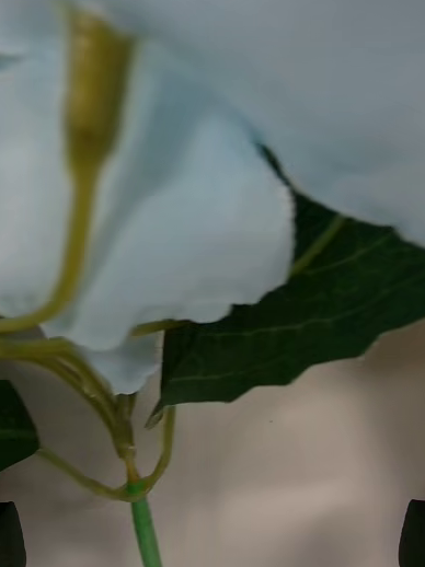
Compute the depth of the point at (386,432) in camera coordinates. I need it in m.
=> 0.121
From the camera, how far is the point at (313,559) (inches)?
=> 4.7
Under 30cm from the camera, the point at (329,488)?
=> Yep
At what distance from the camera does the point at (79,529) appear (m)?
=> 0.116
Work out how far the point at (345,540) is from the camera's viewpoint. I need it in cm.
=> 12.0
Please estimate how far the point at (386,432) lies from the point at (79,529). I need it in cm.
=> 9.0
